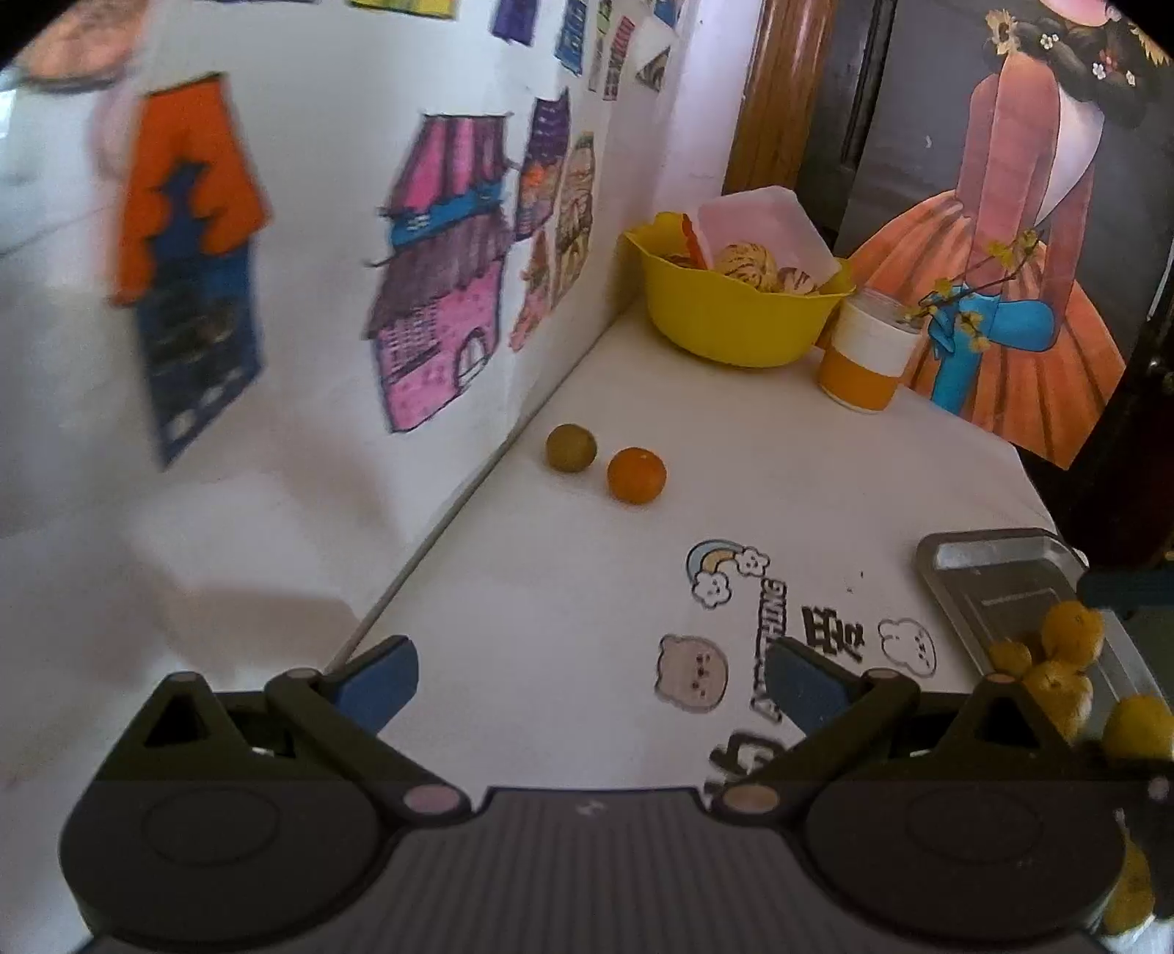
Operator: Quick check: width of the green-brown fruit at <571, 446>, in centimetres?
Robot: Roughly 3.0 centimetres
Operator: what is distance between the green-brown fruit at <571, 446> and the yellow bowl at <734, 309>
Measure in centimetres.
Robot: Roughly 20.0 centimetres
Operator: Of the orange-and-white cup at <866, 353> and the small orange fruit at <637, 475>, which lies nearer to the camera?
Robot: The small orange fruit
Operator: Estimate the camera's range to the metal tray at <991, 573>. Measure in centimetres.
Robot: Roughly 31.3 centimetres
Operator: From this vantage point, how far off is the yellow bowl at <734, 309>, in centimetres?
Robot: Roughly 40.3 centimetres
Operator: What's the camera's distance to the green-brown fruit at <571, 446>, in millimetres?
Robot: Roughly 307 millimetres
